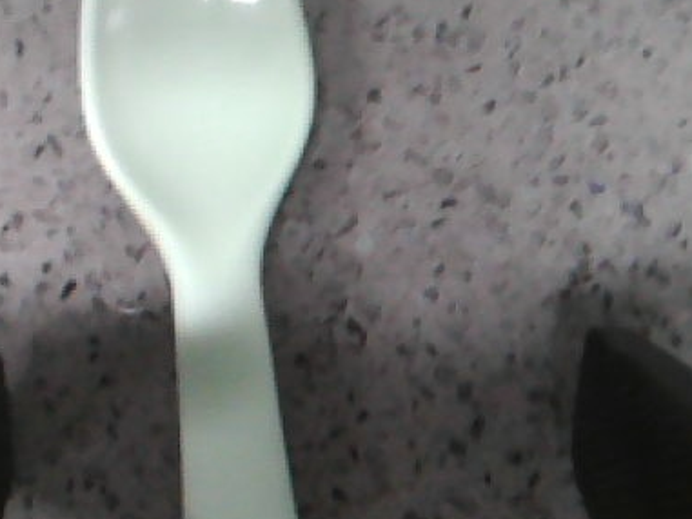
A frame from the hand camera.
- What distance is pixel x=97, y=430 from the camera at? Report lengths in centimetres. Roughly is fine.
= 13
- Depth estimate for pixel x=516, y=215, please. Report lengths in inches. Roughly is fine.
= 5
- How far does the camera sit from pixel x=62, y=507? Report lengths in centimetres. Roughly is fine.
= 13
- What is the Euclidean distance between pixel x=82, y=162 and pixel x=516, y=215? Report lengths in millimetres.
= 67
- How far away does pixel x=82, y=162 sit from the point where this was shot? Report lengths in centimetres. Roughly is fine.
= 13
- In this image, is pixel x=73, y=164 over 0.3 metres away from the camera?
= no
